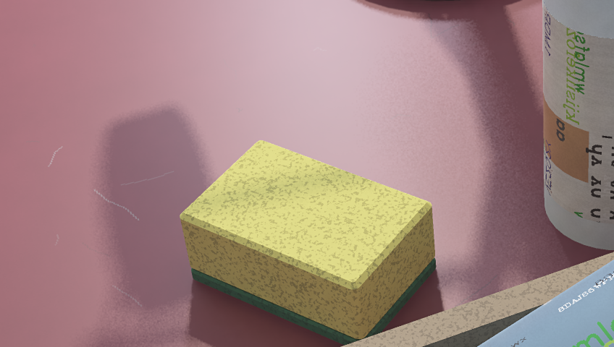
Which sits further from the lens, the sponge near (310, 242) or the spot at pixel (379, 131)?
The spot at pixel (379, 131), by depth.
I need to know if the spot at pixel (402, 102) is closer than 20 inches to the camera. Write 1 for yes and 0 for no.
0
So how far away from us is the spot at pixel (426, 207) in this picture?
24.9 inches from the camera.
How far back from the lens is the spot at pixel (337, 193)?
Roughly 25.3 inches.
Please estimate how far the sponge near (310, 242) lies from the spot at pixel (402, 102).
Around 5.8 inches.
